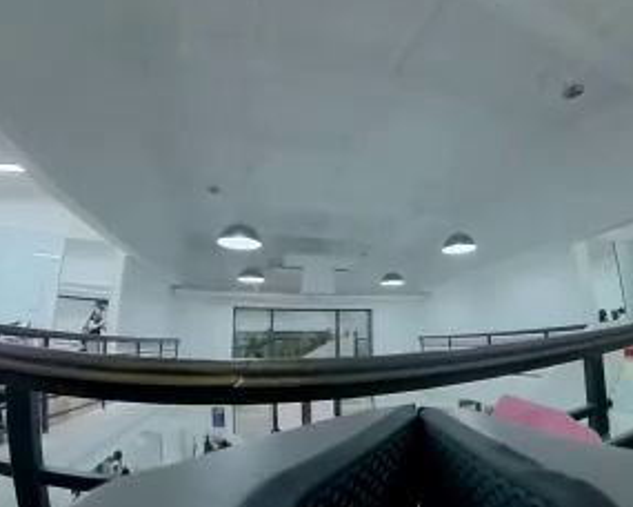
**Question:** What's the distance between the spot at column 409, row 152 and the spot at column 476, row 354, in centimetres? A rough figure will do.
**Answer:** roughly 407 cm

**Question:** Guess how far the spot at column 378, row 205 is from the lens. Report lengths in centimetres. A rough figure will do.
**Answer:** Around 579 cm.

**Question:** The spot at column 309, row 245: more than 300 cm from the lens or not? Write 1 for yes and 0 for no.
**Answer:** 1

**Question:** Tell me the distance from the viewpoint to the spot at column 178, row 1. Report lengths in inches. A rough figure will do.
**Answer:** The camera is 96 in from the spot at column 178, row 1.

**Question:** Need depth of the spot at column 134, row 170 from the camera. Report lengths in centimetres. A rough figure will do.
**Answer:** Depth: 427 cm.

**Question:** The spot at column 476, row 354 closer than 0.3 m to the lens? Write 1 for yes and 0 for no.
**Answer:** 0

